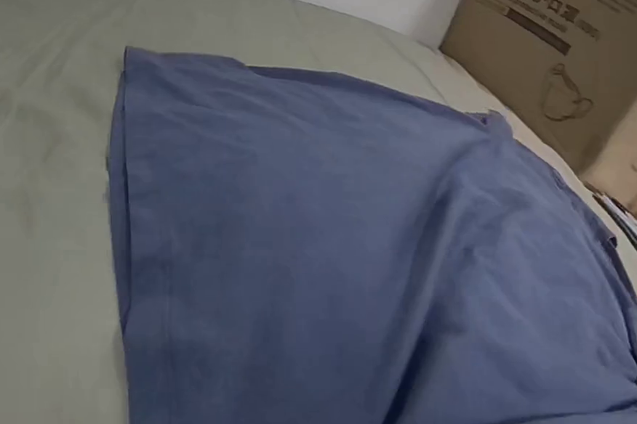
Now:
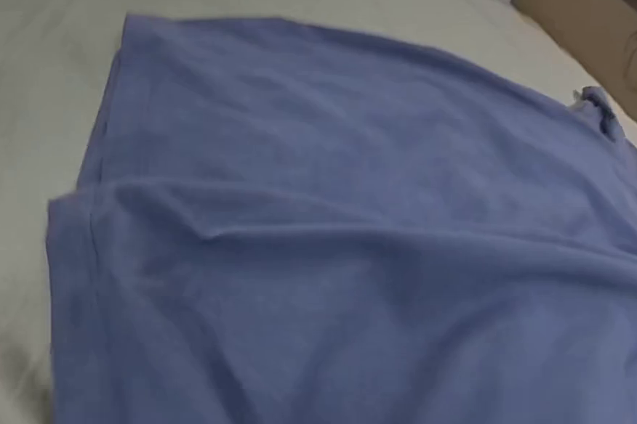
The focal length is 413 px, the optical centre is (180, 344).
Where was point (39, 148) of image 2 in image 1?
[79, 149]
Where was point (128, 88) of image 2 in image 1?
[141, 109]
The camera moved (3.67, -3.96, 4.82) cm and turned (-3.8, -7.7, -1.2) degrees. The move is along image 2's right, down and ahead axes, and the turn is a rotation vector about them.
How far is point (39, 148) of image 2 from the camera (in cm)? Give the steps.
Match in image 1: (79, 149)
Lens distortion: too large to triangulate
Depth by eye ≈ 16.5 cm
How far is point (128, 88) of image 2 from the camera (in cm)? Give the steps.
Match in image 1: (141, 109)
Lens distortion: too large to triangulate
Depth by eye ≈ 18.5 cm
